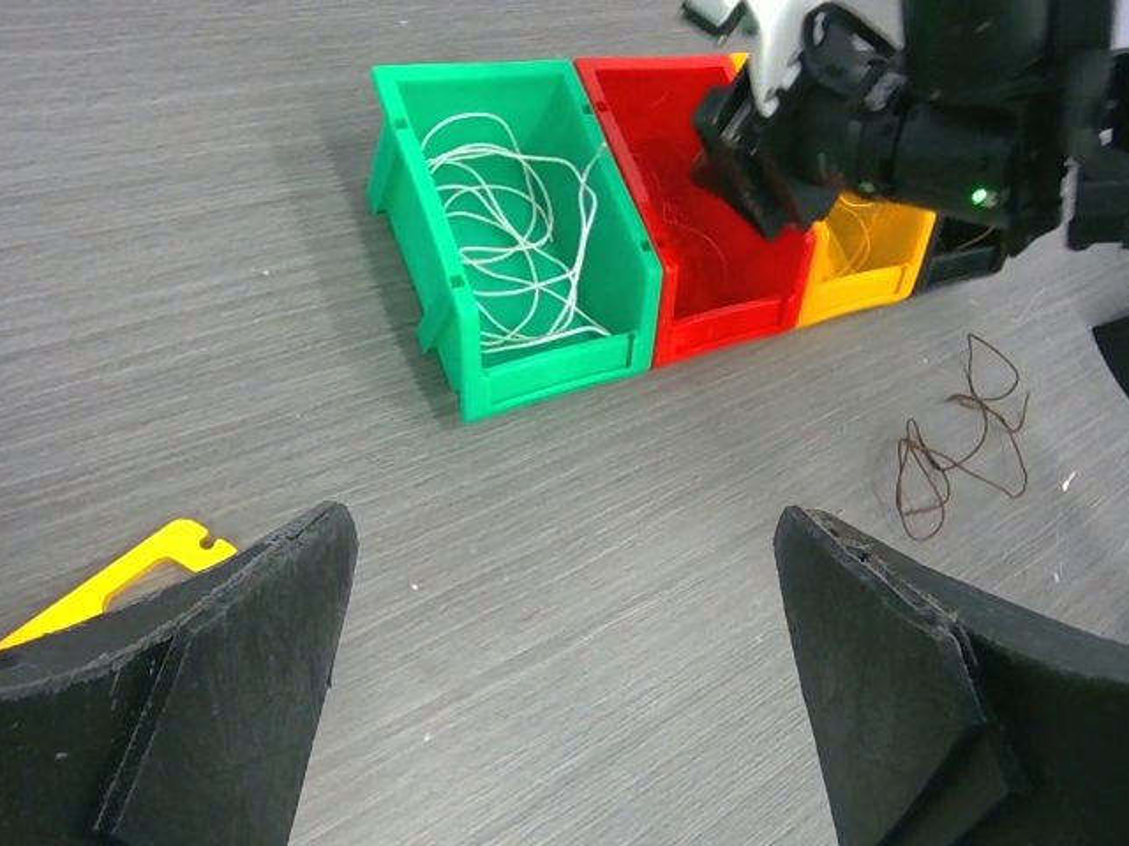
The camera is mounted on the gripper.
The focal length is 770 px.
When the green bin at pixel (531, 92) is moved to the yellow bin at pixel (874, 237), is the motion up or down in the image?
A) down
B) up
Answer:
A
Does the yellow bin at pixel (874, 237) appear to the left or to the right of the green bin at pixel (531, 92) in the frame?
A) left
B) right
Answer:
B
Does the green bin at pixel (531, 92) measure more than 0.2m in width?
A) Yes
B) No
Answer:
B
